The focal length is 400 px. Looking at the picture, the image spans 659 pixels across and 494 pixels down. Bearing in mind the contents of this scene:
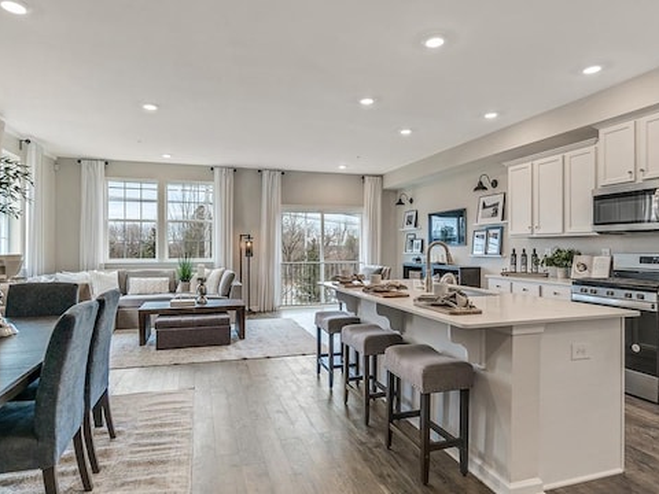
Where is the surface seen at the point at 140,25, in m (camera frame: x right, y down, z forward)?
(-1.28, -1.51, 2.73)

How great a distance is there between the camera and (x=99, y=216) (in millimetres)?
7004

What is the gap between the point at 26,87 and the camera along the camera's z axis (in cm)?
382

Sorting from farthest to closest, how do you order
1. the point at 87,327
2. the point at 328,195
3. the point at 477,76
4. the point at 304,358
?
the point at 328,195, the point at 304,358, the point at 477,76, the point at 87,327

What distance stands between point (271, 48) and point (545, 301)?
2.67 meters

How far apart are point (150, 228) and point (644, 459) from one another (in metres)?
7.42

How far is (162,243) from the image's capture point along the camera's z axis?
24.6ft

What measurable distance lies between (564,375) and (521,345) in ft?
1.21

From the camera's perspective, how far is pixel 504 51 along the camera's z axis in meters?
3.11

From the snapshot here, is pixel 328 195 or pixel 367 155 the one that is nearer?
pixel 367 155

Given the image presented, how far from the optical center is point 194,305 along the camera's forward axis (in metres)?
5.44

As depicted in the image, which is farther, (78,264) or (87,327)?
(78,264)

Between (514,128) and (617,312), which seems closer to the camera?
(617,312)

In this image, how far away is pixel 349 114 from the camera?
4.62 m

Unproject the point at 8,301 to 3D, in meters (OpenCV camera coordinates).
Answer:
(-2.32, 0.39, 2.90)

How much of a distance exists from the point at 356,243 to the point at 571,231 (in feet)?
15.6

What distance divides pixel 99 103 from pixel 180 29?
203cm

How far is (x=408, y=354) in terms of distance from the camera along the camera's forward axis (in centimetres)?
242

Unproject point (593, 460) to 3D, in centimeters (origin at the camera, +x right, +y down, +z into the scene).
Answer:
(145, 117, 224)

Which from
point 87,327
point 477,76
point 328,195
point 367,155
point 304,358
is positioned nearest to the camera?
point 87,327

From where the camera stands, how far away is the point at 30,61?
3.26m

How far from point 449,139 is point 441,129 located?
524mm

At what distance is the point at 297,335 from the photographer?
570 cm
